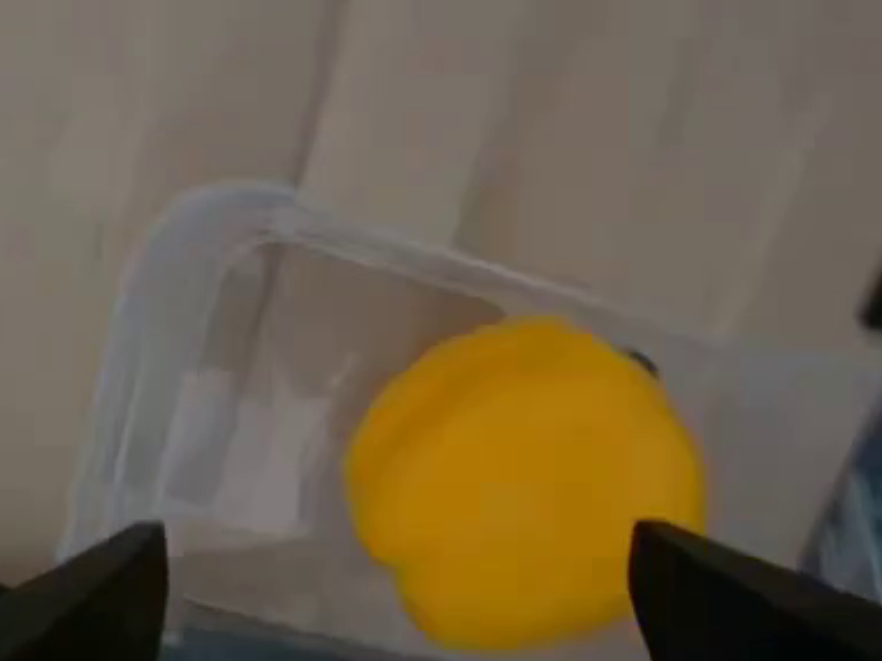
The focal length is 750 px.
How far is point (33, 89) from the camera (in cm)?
20.0
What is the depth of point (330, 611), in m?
0.25
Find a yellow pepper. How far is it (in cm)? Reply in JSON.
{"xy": [521, 474], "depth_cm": 16.9}
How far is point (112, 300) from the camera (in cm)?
21.8
